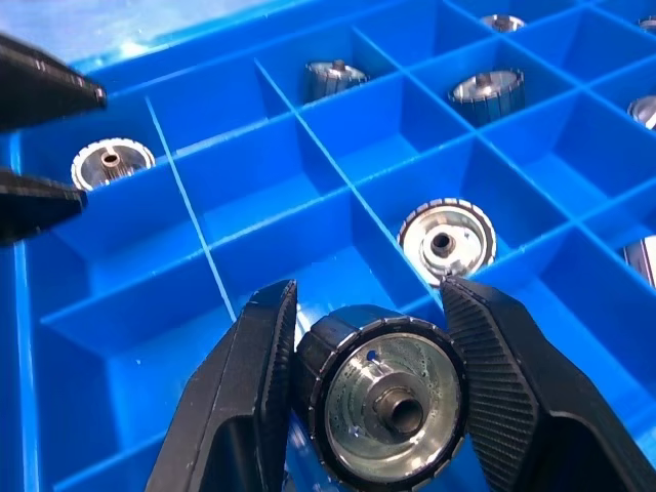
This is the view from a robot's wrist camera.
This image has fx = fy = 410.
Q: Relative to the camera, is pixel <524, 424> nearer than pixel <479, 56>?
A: yes
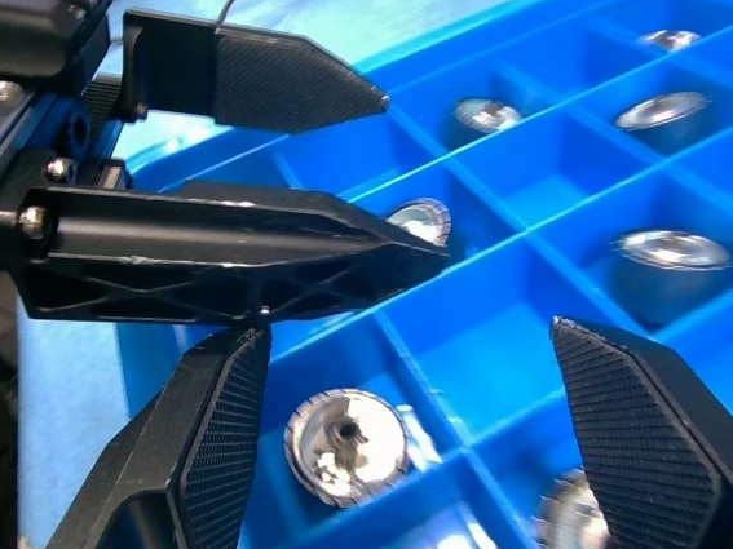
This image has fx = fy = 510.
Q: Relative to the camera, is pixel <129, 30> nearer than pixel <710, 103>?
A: yes
